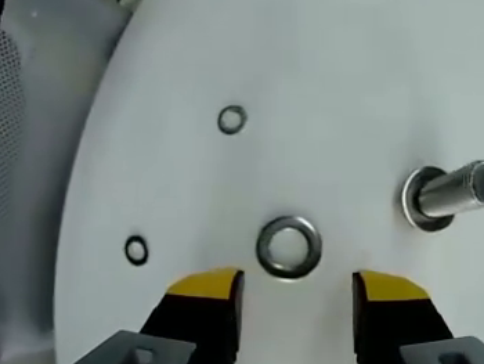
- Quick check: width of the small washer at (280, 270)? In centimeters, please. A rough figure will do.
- ~3 cm
